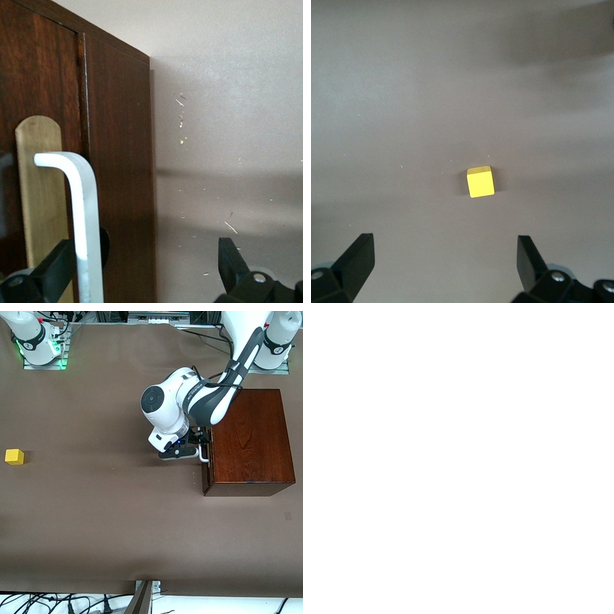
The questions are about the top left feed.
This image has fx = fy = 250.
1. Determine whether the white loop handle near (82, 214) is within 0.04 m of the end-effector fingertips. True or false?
False
